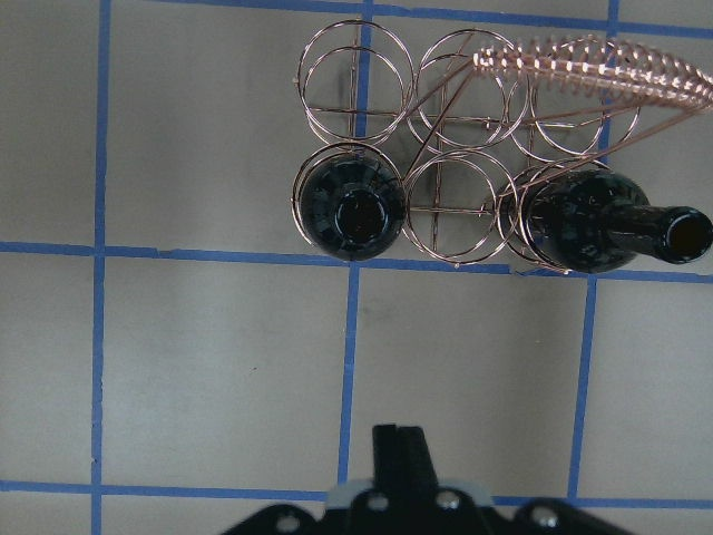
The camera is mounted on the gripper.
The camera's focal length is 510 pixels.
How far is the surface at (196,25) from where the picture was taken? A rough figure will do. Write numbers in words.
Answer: four hundred seventy-six millimetres
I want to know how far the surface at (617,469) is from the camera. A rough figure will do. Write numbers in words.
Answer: five hundred thirty millimetres
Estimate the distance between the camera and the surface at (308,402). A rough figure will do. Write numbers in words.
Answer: five hundred eleven millimetres
